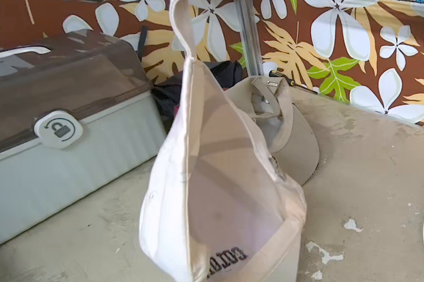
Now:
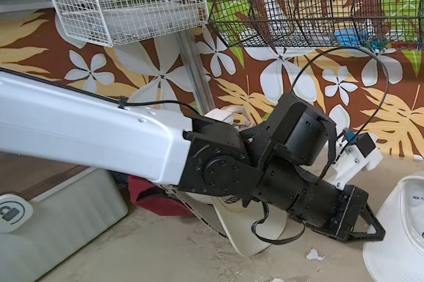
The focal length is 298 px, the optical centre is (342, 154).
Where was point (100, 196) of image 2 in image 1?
[145, 125]
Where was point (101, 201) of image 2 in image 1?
[145, 131]
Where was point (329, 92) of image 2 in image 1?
[384, 53]
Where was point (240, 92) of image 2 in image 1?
[288, 39]
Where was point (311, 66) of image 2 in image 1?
[370, 21]
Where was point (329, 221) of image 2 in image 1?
moved
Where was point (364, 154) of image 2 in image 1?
moved
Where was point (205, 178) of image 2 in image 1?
moved
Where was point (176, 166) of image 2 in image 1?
moved
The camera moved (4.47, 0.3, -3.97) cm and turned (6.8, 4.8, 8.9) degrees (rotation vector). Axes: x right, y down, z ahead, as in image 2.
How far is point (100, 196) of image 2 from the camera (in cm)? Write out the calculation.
Match in image 1: (145, 125)
Lens distortion: small
Without the rotation = (145, 125) rotated by (-6.8, -4.8, -8.9) degrees = (107, 194)
Shift in x = 107 - 100 = 7 px, too small to triangulate
Depth ≈ 58.3 cm
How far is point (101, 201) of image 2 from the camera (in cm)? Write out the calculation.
Match in image 1: (145, 131)
Lens distortion: small
Without the rotation = (145, 131) rotated by (-6.8, -4.8, -8.9) degrees = (108, 201)
Shift in x = 108 - 101 = 7 px, too small to triangulate
Depth ≈ 58.8 cm
